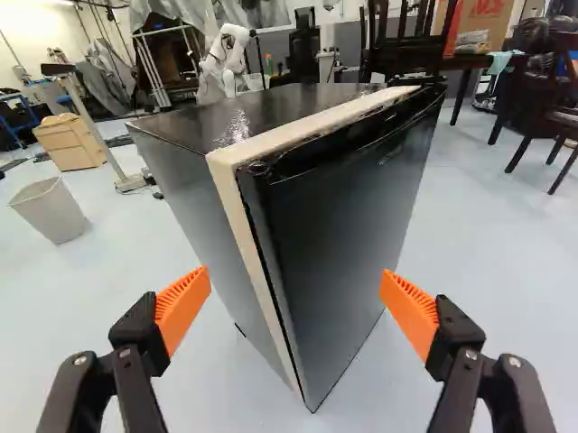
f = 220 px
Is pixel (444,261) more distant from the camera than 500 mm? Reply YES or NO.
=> YES
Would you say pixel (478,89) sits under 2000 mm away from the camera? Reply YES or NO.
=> NO
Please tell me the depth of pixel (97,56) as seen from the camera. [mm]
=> It's 4808 mm away.
